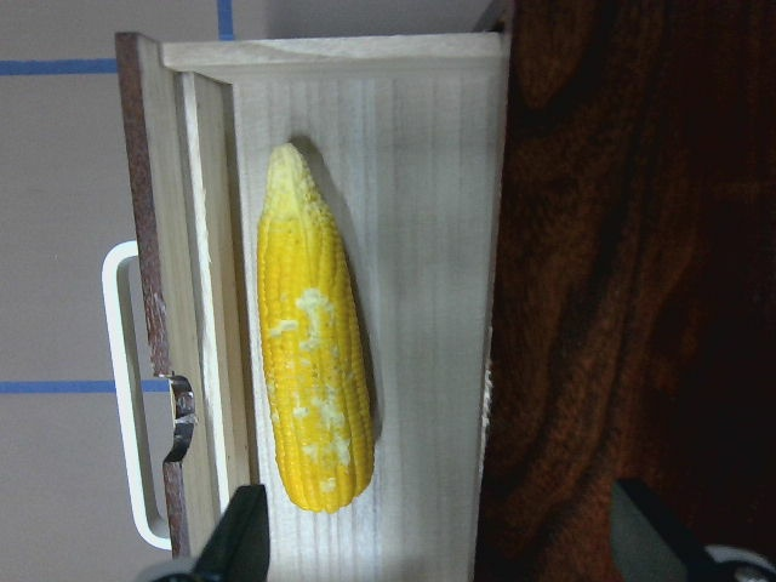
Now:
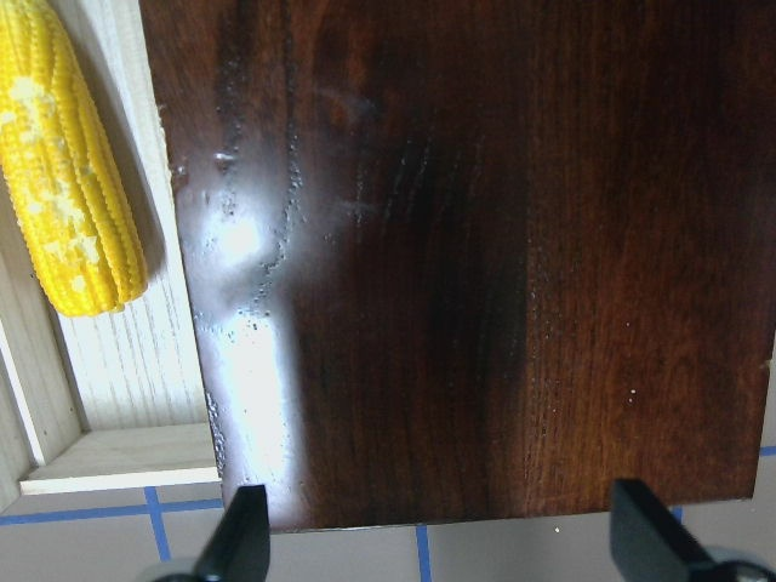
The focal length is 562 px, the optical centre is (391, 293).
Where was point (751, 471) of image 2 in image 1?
out of view
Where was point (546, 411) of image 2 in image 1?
out of view
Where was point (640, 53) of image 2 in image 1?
out of view
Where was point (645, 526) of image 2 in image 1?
on the gripper
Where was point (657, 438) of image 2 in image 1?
out of view
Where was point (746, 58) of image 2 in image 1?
out of view
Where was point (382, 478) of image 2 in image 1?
out of view
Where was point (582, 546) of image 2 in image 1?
out of view
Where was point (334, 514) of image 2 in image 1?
out of view
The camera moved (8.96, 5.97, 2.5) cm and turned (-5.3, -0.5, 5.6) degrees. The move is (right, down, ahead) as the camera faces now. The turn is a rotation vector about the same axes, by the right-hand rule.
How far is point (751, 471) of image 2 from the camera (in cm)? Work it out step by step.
In image 1: out of view, so can't triangulate
Depth ≈ 27.6 cm
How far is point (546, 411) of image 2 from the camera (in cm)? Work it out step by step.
In image 1: out of view, so can't triangulate
Depth ≈ 26.2 cm
